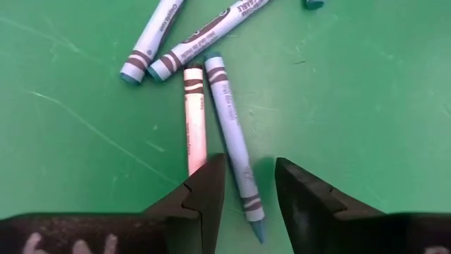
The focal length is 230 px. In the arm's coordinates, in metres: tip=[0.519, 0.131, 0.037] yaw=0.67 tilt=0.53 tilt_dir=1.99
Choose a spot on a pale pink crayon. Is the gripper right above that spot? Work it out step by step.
Pale pink crayon: pixel (194, 118)
Going straight down, the gripper lands at: (248, 166)
Gap right in the picture ≈ -0.026 m
Gap up in the picture ≈ 0.022 m
Picture right, in the arm's axes = (cos(yaw), sin(yaw)) = (cos(0.67), sin(0.67)) = (0.784, 0.621)
Picture up, in the arm's axes = (-sin(yaw), cos(yaw)) = (-0.621, 0.784)
Move = gap right × picture right + gap up × picture up = -0.026 × (0.784, 0.621) + 0.022 × (-0.621, 0.784) = (-0.034, 0.001) m
New position = tip + move = (0.519, 0.131) + (-0.034, 0.001) = (0.485, 0.132) m
Distance to move = √((-0.034)² + 0.001²) = 0.034 m
Lined up (within 0.02 m)? 0.034 ≥ 0.02, so no
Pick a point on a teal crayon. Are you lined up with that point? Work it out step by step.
Teal crayon: pixel (234, 144)
Going straight down, the gripper lands at: (248, 166)
Gap right in the picture ≈ -0.008 m
Gap up in the picture ≈ 0.011 m
Picture right, in the arm's axes = (cos(yaw), sin(yaw)) = (cos(0.67), sin(0.67)) = (0.784, 0.621)
Picture up, in the arm's axes = (-sin(yaw), cos(yaw)) = (-0.621, 0.784)
Move = gap right × picture right + gap up × picture up = -0.008 × (0.784, 0.621) + 0.011 × (-0.621, 0.784) = (-0.013, 0.004) m
New position = tip + move = (0.519, 0.131) + (-0.013, 0.004) = (0.506, 0.135) m
Distance to move = √((-0.013)² + 0.004²) = 0.014 m
Lined up (within 0.02 m)? 0.014 < 0.02, so yes
